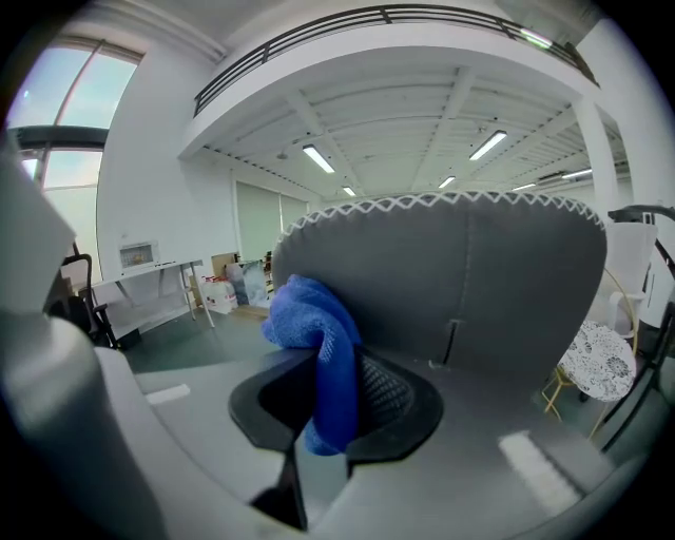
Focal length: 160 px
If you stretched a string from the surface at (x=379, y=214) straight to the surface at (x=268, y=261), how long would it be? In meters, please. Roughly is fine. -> About 4.1 m
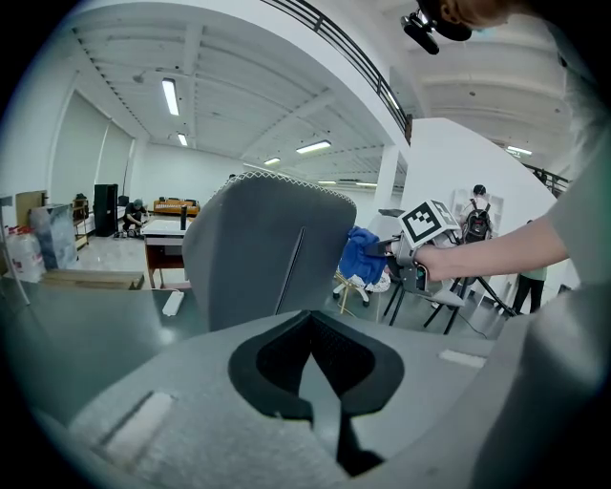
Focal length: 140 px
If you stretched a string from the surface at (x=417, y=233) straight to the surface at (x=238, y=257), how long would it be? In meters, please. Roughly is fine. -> About 0.3 m
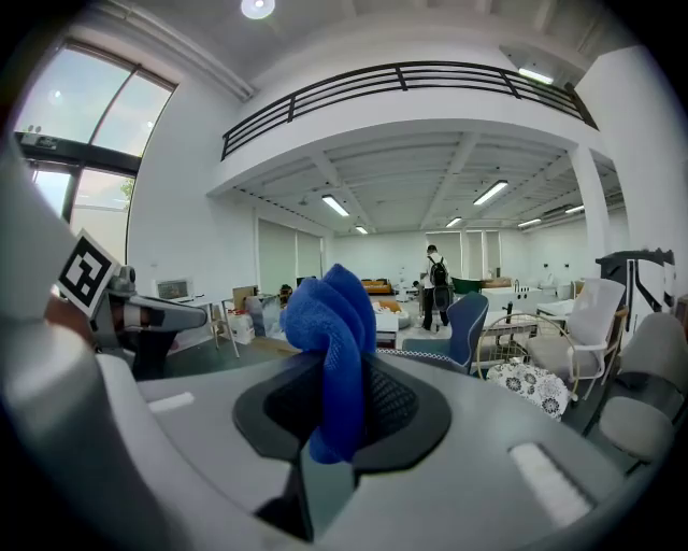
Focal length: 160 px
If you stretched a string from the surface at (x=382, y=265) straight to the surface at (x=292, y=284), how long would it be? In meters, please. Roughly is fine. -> About 3.0 m
